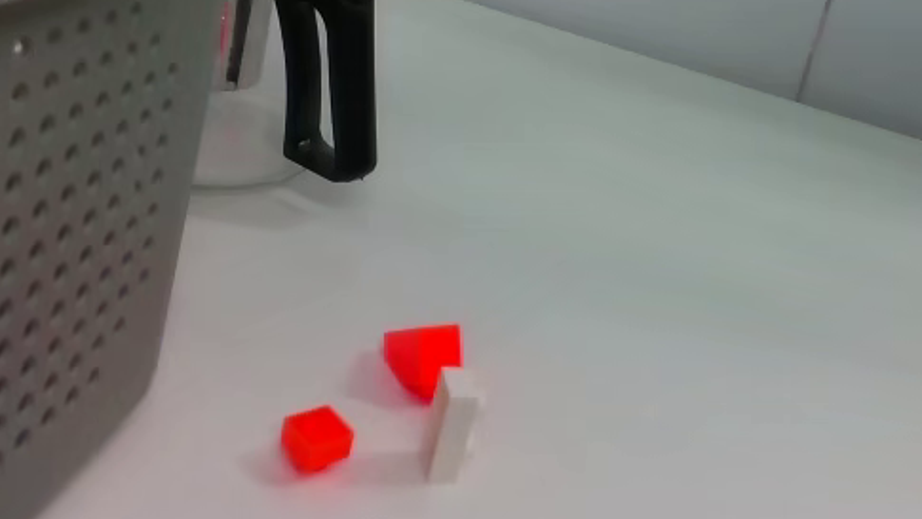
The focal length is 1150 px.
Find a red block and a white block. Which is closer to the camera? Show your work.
Red block: pixel (419, 354), depth ≈ 40.0 cm
White block: pixel (457, 402), depth ≈ 35.3 cm
Comparison: 35.3 < 40.0
Closer: white block
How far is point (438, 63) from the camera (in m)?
0.750
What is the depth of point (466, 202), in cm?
56.0
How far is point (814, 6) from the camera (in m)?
0.871
